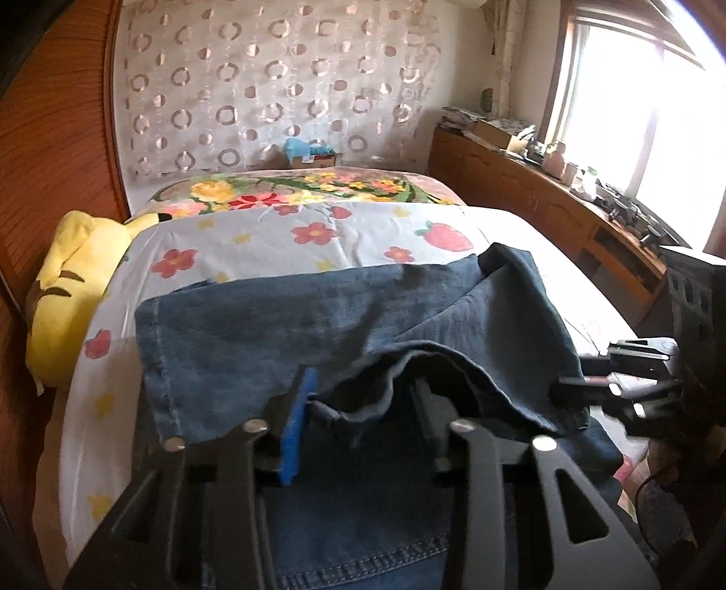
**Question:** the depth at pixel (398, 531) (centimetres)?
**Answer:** 10.3 centimetres

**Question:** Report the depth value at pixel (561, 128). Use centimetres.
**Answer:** 130.1 centimetres

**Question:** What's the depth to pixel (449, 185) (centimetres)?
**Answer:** 191.6 centimetres

